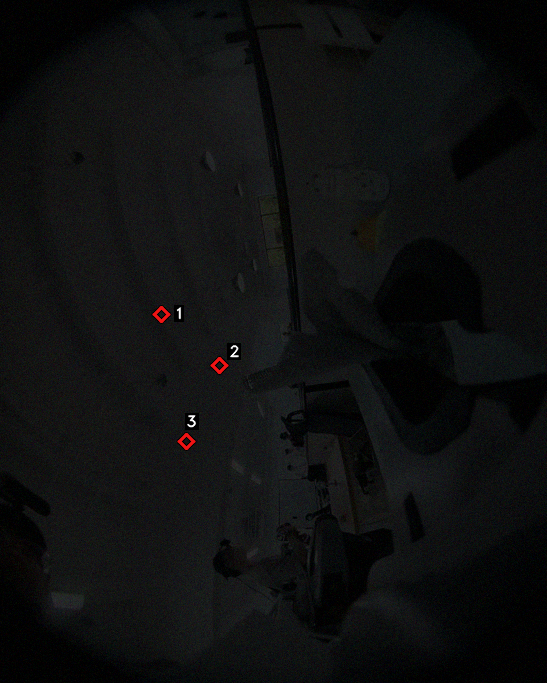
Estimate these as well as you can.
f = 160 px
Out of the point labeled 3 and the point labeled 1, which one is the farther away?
point labeled 1

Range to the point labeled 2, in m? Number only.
3.63

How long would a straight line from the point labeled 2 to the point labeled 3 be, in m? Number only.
1.82

